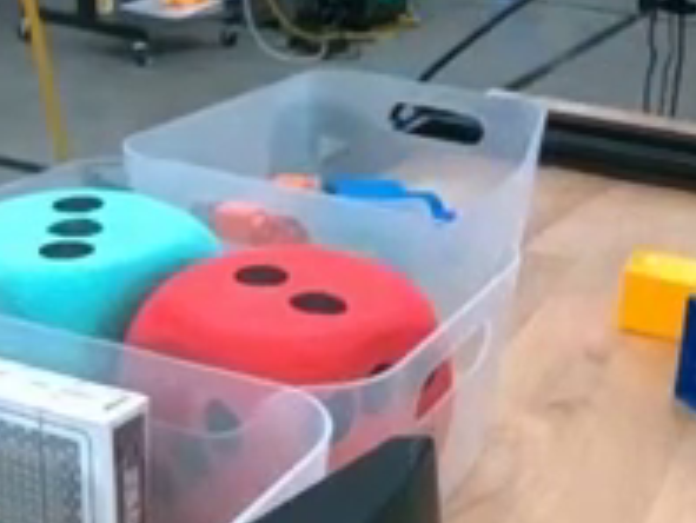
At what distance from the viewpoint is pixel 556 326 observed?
0.56m

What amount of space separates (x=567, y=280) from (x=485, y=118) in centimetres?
10.6

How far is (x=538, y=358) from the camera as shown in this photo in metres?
0.52

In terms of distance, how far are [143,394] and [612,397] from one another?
22.2cm

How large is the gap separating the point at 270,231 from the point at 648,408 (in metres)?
0.17

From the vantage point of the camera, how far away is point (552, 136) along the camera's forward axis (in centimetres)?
81.7

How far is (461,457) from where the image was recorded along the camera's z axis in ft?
1.38

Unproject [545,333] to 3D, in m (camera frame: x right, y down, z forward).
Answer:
(0.096, 0.035, 0.546)

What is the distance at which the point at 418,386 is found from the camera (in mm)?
359

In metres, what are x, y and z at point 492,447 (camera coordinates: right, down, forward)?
(0.058, 0.073, 0.451)

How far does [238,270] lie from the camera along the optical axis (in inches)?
14.88

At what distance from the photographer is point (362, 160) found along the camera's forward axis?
2.240 feet

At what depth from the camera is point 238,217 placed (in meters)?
0.48

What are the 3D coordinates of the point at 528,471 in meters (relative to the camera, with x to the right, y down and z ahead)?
(0.069, 0.080, 0.434)

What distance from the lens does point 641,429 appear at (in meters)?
0.46
